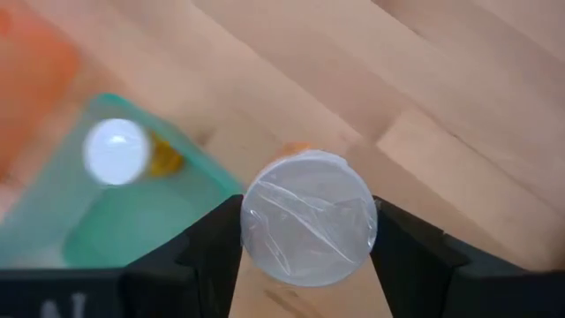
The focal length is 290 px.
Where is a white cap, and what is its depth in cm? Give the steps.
Pixel: (116, 148)
Edges: (116, 118), (116, 185)
Size in pixels = 185 - 118 = 67 px
Actual size ≈ 4.5 cm
Distance from the camera = focal length * actual size / size in pixels = 290 * 4.5 / 67 = 19.5 cm
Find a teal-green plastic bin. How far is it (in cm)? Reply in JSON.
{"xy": [79, 224], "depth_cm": 26.9}
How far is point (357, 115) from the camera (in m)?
0.242
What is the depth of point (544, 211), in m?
0.222
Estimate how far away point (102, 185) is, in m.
0.267
